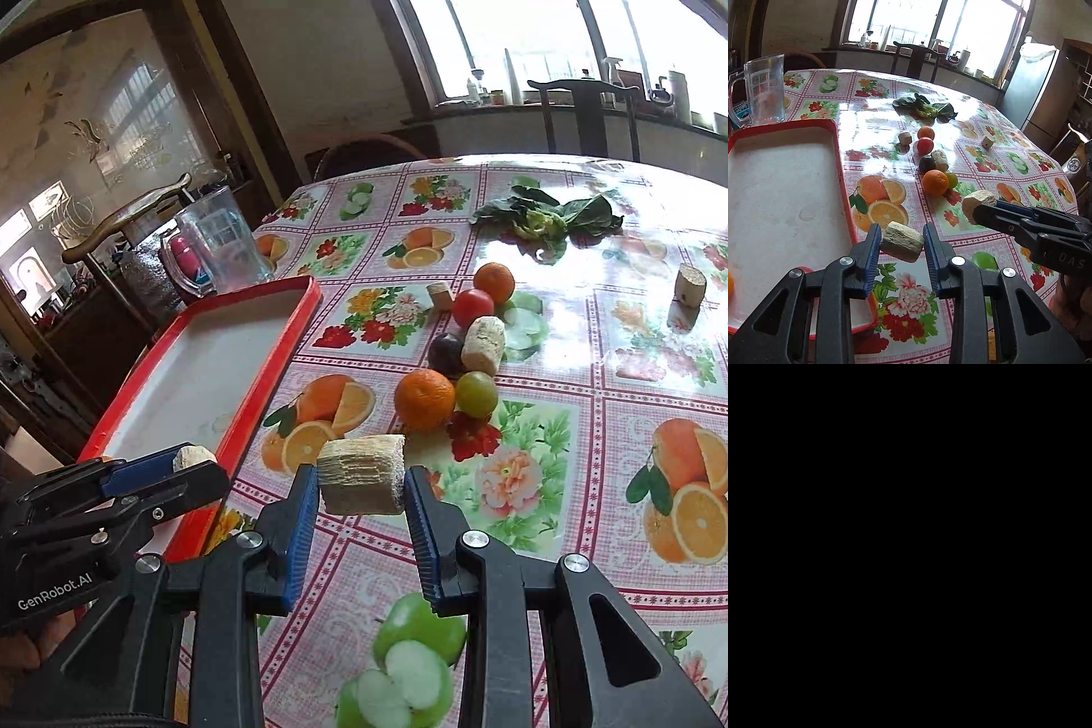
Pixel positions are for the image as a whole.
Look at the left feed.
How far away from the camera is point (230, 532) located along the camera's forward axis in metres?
0.192

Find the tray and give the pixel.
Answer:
(267, 393)

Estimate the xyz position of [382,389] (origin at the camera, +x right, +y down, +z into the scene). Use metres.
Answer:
(0.013, 0.019, 0.246)

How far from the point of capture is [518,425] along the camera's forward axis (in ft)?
0.619

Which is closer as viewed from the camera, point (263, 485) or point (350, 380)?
point (263, 485)

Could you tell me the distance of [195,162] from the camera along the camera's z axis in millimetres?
1407

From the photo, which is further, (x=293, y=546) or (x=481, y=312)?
(x=481, y=312)

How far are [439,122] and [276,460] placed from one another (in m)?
1.695

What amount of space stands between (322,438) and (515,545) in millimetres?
141

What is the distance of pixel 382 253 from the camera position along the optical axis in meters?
0.405

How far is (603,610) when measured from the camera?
0.047 meters

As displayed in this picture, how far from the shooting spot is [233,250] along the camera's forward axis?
0.399 m

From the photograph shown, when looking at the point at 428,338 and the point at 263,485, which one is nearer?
the point at 263,485

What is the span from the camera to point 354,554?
16.2 cm

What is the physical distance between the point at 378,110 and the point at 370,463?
1.853 m

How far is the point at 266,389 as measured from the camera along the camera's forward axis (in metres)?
0.262

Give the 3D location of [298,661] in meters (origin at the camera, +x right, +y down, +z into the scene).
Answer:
(-0.032, 0.148, 0.123)

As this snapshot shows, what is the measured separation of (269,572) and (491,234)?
1.268ft
